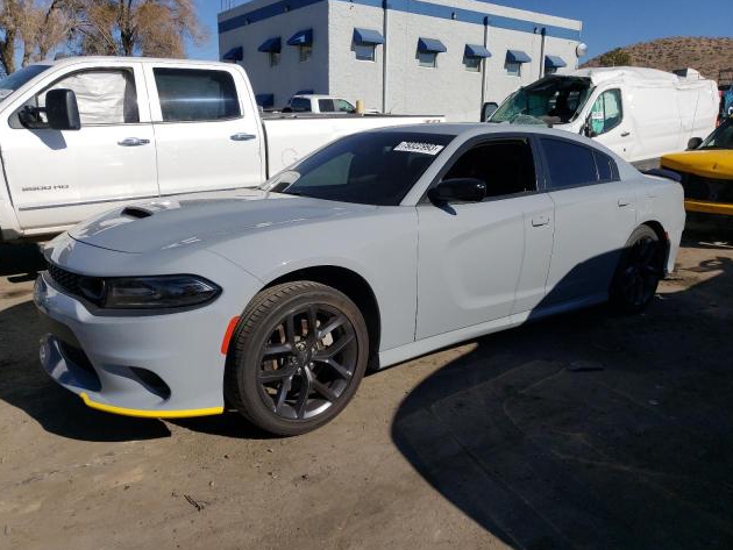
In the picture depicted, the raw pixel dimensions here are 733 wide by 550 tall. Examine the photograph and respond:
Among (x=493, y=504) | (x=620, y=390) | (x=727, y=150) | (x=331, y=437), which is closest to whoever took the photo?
(x=493, y=504)

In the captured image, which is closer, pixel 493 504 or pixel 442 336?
pixel 493 504

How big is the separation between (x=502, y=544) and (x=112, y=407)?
1800mm

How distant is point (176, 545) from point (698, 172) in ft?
24.9

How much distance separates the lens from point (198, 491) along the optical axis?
2.83 m

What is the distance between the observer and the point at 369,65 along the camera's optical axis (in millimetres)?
25070

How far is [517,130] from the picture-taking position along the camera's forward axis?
4407 millimetres

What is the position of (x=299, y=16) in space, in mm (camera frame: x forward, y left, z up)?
(25149, 2639, 10190)

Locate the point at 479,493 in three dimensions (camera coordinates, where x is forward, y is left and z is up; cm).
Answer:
(282, -50, -97)

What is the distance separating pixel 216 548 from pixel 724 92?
2630 centimetres

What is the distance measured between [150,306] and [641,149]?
9.87 m

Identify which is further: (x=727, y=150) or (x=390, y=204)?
(x=727, y=150)

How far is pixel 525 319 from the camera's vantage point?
435 centimetres

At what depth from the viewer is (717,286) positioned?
6.27 metres

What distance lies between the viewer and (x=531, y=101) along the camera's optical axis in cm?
1055

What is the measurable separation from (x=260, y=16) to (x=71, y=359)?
90.9 ft

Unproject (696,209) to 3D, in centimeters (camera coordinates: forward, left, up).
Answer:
(779, -403, 80)

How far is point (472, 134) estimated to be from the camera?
412 centimetres

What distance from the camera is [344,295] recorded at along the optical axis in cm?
335

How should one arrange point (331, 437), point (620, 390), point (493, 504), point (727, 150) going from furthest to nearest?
1. point (727, 150)
2. point (620, 390)
3. point (331, 437)
4. point (493, 504)

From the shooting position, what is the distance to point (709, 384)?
4025 millimetres

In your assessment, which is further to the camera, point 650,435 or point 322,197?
point 322,197

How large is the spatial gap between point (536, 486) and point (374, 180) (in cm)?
204
